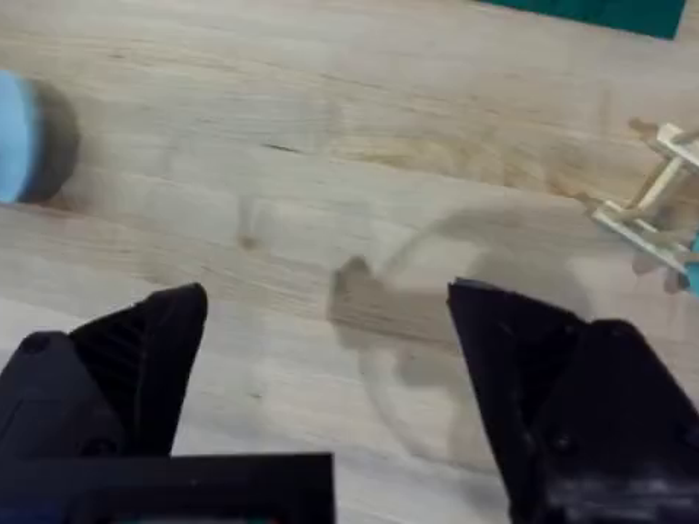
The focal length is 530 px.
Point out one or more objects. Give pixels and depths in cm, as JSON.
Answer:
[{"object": "blue plate", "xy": [9, 134], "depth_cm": 45.3}, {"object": "rack", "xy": [667, 184], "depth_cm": 39.9}]

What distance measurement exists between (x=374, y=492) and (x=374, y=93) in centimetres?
32.6

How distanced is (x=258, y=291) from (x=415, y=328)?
134 mm

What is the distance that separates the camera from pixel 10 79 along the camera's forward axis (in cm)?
44.5

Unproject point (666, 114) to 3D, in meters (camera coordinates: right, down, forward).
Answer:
(0.235, -0.110, 0.407)

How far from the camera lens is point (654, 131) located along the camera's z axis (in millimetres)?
408

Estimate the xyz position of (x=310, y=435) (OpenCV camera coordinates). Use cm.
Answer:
(-3.3, 14.5, 44.5)

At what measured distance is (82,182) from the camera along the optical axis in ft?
1.54

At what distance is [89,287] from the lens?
470 mm

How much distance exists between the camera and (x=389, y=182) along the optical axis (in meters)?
0.43

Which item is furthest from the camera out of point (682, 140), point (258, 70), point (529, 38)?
point (258, 70)

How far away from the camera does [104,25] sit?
1.526 feet

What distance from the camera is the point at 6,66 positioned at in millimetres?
479

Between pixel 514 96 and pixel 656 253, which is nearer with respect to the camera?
pixel 656 253

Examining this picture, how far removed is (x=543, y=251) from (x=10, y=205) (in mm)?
470

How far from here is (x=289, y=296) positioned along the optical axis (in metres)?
0.45

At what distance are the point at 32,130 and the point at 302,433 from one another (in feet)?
1.13

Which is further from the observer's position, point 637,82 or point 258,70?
point 258,70
